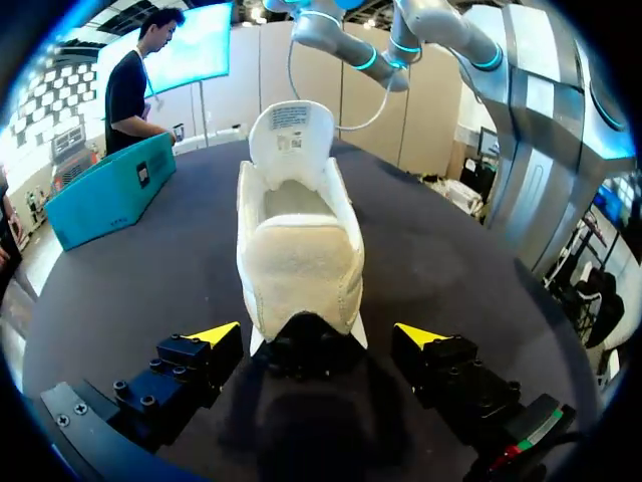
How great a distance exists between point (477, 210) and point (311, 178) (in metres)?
2.247

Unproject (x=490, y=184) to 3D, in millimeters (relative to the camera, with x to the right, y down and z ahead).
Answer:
(1881, -678, 1706)

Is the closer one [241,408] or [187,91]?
[241,408]

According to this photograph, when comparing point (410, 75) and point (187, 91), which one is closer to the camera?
point (187, 91)

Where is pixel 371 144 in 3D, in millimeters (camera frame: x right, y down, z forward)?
(591, -1149, 2157)

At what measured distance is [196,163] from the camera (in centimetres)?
59.0

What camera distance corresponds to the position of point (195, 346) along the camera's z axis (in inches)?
2.49

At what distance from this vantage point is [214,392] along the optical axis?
0.199ft

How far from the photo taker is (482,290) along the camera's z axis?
0.659 feet

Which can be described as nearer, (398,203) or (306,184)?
(306,184)

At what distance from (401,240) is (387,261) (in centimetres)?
5.2

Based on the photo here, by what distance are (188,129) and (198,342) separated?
2419 mm

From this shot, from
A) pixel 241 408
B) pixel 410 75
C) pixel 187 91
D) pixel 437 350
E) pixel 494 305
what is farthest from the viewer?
pixel 410 75

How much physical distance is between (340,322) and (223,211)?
0.992ft

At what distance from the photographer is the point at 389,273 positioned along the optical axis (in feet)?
0.743

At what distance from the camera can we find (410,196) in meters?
0.385

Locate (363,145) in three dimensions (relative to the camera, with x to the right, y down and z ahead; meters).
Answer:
(0.495, -1.127, 2.156)

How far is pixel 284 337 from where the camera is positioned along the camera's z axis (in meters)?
0.102

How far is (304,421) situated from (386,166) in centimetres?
57.3

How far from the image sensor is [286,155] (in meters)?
0.176

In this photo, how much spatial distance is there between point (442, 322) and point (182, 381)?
211mm

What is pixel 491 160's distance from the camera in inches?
70.72

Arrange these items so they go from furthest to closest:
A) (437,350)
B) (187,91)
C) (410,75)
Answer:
(410,75), (187,91), (437,350)
